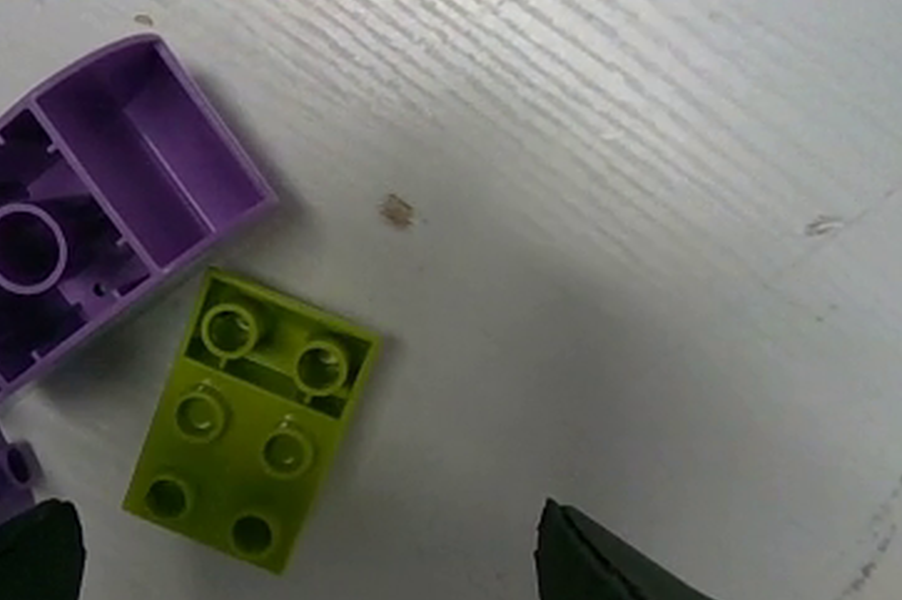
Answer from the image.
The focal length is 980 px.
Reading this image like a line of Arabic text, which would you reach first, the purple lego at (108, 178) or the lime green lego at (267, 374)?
the lime green lego
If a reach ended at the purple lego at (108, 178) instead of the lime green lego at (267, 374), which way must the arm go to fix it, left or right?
right
